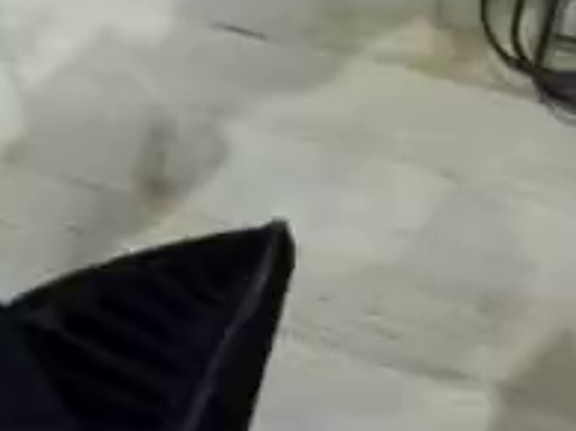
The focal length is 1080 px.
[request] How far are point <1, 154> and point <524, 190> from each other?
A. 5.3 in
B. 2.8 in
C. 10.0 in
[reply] C
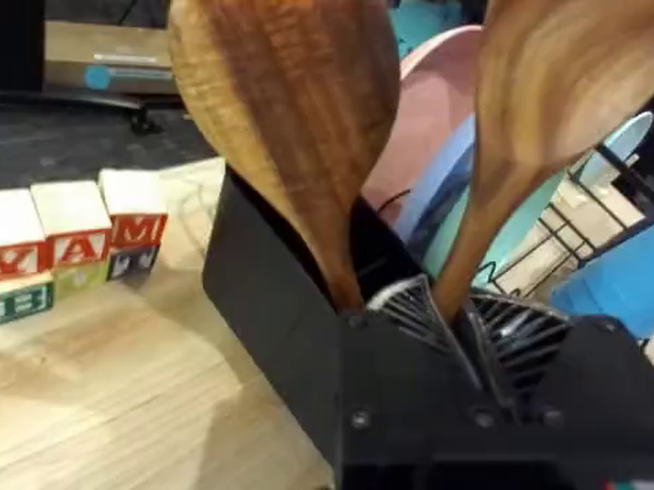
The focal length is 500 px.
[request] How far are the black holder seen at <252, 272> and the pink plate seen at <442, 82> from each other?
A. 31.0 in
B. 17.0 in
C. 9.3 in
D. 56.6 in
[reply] C
